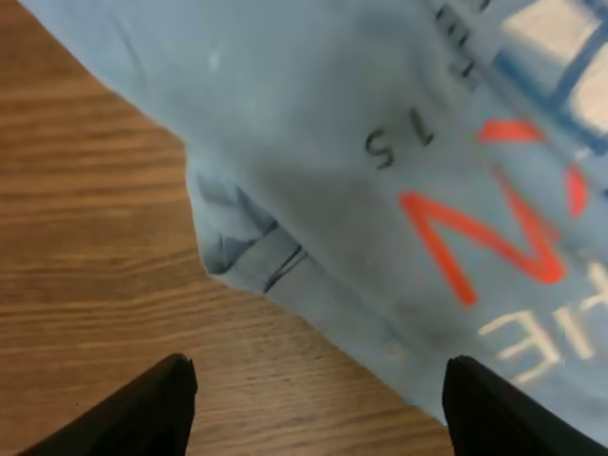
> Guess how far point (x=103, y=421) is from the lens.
Roughly 6.4 cm
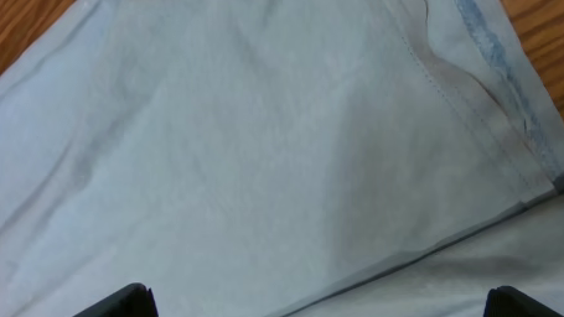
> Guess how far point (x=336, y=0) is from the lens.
Roughly 18.2 cm
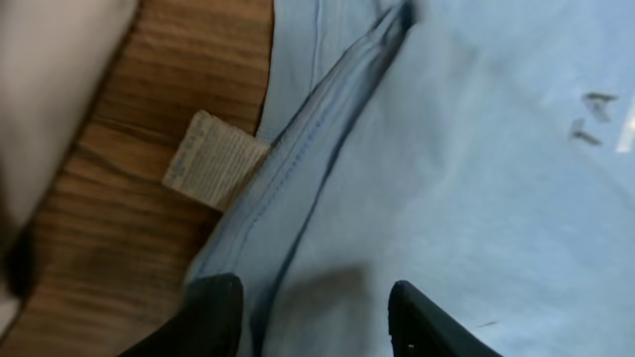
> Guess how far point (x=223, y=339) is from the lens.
Roughly 8.0 cm
